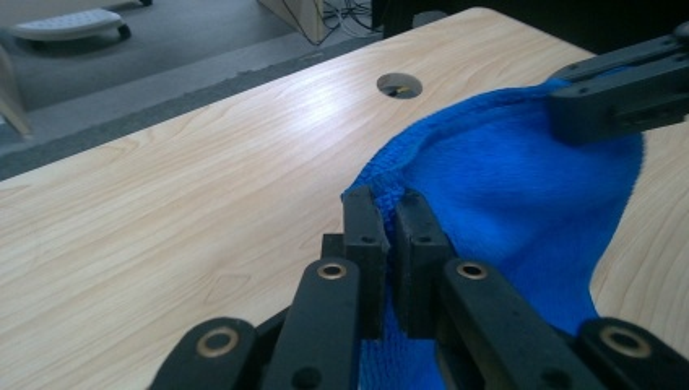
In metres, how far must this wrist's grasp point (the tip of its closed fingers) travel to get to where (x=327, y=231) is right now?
0.144

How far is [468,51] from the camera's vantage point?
0.431 metres

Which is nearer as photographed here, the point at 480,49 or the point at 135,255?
the point at 135,255

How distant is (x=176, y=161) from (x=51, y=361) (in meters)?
0.158

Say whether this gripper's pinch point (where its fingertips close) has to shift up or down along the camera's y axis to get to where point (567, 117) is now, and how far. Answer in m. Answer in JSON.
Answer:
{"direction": "up", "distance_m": 0.036}

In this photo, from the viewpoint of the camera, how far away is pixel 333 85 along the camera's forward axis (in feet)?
1.219

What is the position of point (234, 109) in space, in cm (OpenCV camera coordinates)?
(-10.6, -8.3, 34.0)

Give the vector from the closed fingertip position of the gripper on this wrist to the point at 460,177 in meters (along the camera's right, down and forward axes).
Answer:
(0.028, -0.013, 0.002)

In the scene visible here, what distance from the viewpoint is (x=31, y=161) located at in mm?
1058

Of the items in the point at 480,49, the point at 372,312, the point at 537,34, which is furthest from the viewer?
the point at 537,34

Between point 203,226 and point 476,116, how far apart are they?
0.663 feet

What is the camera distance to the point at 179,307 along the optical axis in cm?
21.5

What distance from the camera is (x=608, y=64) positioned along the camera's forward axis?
0.427 feet

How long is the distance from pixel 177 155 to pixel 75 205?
0.082 metres

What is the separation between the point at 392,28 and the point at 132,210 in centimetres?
121.1

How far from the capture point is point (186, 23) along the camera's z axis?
1629mm

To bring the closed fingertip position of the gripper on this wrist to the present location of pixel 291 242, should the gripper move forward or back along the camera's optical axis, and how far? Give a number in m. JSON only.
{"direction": "forward", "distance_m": 0.134}

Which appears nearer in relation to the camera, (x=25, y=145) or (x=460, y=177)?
(x=460, y=177)

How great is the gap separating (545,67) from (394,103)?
0.204 m

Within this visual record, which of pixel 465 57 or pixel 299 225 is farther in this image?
pixel 465 57

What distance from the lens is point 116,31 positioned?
155.0 cm

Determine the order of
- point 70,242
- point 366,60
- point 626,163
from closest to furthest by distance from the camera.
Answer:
1. point 626,163
2. point 70,242
3. point 366,60

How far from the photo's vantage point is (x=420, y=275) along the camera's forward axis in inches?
2.90

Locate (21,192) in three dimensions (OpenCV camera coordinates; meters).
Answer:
(-0.247, -0.002, 0.268)

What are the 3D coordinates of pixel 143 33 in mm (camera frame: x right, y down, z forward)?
(-899, -724, 1563)

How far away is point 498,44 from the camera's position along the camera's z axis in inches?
17.46
